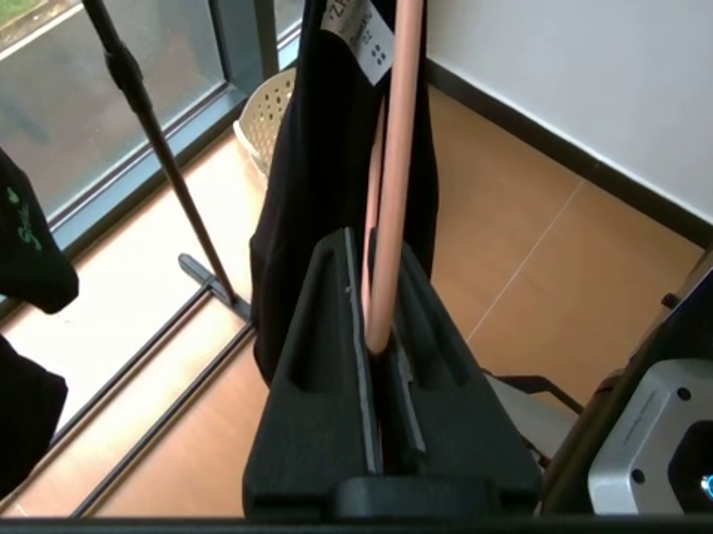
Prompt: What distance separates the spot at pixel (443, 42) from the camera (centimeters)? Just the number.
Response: 149.7

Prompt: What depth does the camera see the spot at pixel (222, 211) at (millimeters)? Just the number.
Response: 1415

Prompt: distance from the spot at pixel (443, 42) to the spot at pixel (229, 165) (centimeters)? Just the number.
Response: 76.3

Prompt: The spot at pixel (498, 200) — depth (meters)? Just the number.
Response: 1.471

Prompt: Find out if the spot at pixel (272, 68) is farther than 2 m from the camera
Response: No.

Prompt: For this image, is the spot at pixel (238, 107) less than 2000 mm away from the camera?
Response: Yes.

